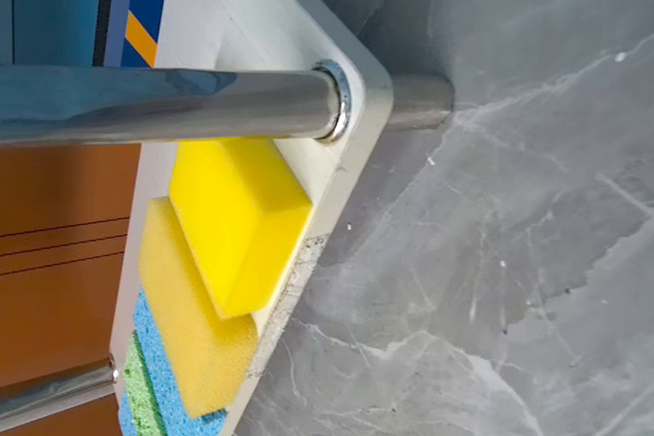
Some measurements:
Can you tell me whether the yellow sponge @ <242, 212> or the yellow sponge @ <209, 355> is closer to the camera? the yellow sponge @ <242, 212>
